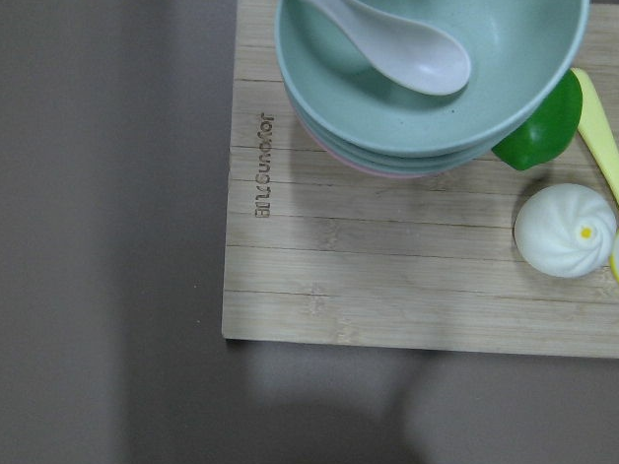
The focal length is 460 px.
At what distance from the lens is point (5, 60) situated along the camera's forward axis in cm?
32.4

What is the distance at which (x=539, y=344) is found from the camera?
1.029 feet

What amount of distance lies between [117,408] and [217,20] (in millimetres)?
285

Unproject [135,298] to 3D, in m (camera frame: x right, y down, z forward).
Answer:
(-0.124, 0.047, 0.325)

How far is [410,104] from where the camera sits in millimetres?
254

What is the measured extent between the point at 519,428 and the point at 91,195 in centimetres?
34.6

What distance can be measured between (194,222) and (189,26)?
0.138 meters

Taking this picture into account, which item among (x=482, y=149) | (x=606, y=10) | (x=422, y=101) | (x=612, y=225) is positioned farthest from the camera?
(x=606, y=10)

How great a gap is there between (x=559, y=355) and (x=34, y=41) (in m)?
0.429

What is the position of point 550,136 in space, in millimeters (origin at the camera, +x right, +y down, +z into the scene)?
(141, -56, 265)

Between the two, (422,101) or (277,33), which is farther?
(422,101)

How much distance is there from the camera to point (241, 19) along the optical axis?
1.008 feet

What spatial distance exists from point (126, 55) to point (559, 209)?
1.008 feet

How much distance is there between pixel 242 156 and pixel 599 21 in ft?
0.855

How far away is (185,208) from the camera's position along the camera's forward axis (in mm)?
323

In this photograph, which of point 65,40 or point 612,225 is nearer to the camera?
point 612,225

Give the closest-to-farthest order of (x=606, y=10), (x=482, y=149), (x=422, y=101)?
(x=482, y=149), (x=422, y=101), (x=606, y=10)

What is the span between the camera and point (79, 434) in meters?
0.329

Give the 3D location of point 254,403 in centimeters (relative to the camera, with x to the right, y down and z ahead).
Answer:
(-3.9, 12.2, 32.5)

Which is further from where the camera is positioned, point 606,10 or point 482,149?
point 606,10

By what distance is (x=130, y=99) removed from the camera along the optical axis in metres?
0.323

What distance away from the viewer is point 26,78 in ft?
1.062

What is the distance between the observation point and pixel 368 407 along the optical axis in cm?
32.4
